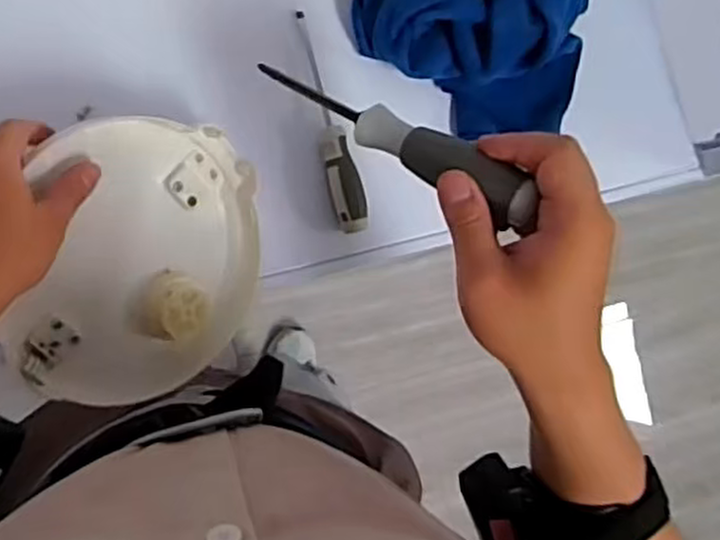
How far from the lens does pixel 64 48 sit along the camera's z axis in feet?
1.91

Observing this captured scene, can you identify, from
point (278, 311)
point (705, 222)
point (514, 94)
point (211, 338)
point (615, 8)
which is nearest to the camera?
point (211, 338)

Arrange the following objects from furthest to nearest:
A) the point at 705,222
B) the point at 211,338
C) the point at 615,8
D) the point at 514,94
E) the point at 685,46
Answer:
the point at 705,222 > the point at 685,46 > the point at 615,8 > the point at 514,94 > the point at 211,338

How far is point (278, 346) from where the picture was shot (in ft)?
5.14

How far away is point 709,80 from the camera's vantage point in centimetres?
102.6

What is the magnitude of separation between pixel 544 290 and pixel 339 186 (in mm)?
260

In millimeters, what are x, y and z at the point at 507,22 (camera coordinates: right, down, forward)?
(116, -197, 607)

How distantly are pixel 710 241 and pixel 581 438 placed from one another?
1.79 metres

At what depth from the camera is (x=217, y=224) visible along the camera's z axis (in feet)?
1.90

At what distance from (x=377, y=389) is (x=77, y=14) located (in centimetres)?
115.7

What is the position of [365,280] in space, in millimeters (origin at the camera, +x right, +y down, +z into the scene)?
(7, 21, 1566)

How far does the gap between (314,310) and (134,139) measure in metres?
1.09

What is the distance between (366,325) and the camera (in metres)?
1.58

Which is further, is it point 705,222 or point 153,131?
point 705,222

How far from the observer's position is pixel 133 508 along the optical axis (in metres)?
0.35

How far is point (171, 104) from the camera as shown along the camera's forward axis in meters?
0.60

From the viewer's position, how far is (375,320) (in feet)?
5.17

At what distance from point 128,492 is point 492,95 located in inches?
18.50

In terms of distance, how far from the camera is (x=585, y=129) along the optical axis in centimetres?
83.6

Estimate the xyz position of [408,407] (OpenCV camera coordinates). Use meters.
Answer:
(0.096, 0.281, 1.590)

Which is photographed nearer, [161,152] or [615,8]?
[161,152]

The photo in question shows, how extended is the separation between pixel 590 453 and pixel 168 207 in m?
0.33

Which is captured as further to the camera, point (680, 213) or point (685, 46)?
point (680, 213)
